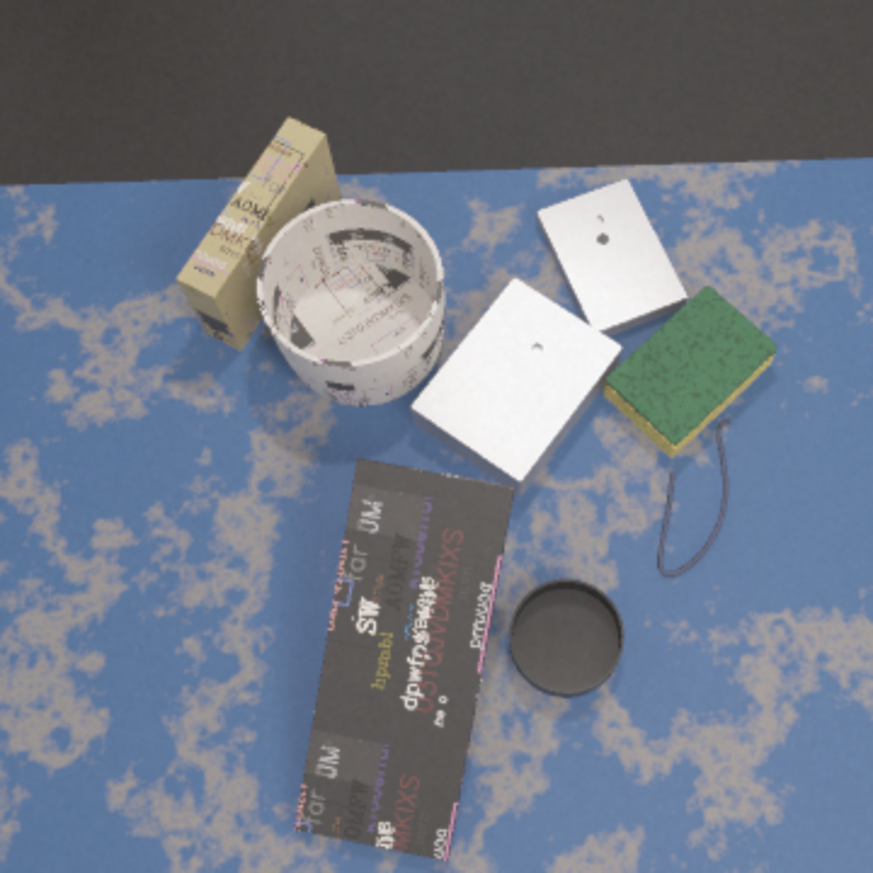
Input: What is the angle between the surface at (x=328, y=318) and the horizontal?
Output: ~0°.
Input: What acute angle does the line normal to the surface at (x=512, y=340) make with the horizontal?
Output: ~90°.
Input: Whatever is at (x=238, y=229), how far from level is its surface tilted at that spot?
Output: ~1°.
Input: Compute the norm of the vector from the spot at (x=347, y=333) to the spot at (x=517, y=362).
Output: ~14.3 cm.
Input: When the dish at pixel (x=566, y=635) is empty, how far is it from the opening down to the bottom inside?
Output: ~2.1 cm.
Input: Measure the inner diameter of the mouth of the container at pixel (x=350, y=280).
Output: ~12.7 cm.
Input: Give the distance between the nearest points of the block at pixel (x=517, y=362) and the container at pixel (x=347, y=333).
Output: ~1.3 cm.
